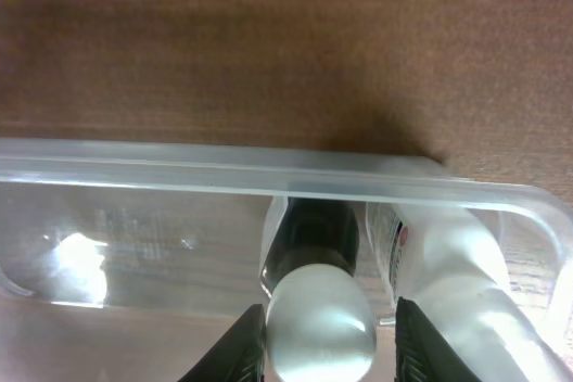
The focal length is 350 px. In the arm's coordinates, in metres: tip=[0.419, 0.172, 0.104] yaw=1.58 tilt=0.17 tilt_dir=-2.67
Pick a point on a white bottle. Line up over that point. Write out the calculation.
White bottle: at (440, 256)
Where the gripper would land: (316, 323)
Error right in the picture ≈ 0.038 m
Error up in the picture ≈ 0.008 m
Picture right, in the arm's axes = (cos(yaw), sin(yaw)) = (cos(1.58), sin(1.58)) = (-0.009, 1.000)
Picture up, in the arm's axes = (-sin(yaw), cos(yaw)) = (-1.000, -0.009)
Move = error right * picture right + error up * picture up = 0.038 * (-0.009, 1.000) + 0.008 * (-1.000, -0.009) = (-0.008, 0.038) m
New position = tip + move = (0.419, 0.172) + (-0.008, 0.038) = (0.411, 0.210) m
Length of the move = sqrt((-0.008)^2 + 0.038^2) = 0.039 m
Lined up already (within 0.02 m)? 0.039 >= 0.02, so no
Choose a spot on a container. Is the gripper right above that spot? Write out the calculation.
Container: at (118, 223)
Where the gripper would land: (316, 323)
Error right in the picture ≈ -0.135 m
Error up in the picture ≈ -0.019 m (measured in the arm's xy plane; from this camera angle, the point appears above the landing spot)
Picture right, in the arm's axes = (cos(yaw), sin(yaw)) = (cos(1.58), sin(1.58)) = (-0.009, 1.000)
Picture up, in the arm's axes = (-sin(yaw), cos(yaw)) = (-1.000, -0.009)
Move = error right * picture right + error up * picture up = -0.135 * (-0.009, 1.000) + (-0.019) * (-1.000, -0.009) = (0.020, -0.135) m
New position = tip + move = (0.419, 0.172) + (0.020, -0.135) = (0.439, 0.037) m
Length of the move = sqrt(0.020^2 + (-0.135)^2) = 0.136 m
Lined up (within 0.02 m)? 0.136 >= 0.02, so no
